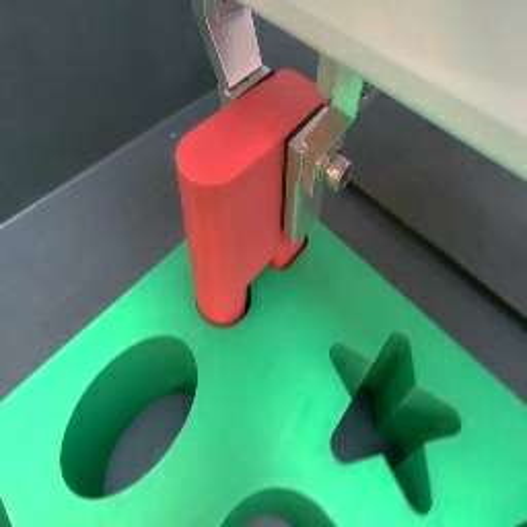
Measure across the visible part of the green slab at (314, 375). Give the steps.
Physical size ~ 19.8 cm
Edges: (33, 375), (490, 375)
Size in the image = 490 - 33 = 457 px
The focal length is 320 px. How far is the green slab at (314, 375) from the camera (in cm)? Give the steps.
Depth = focal length * physical size / size in the image = 320 * 19.8 / 457 = 13.9 cm
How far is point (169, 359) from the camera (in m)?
0.154
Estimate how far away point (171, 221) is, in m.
0.244
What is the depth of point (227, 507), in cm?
11.2
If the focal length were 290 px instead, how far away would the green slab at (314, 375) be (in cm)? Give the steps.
Depth = focal length * physical size / size in the image = 290 * 19.8 / 457 = 12.6 cm
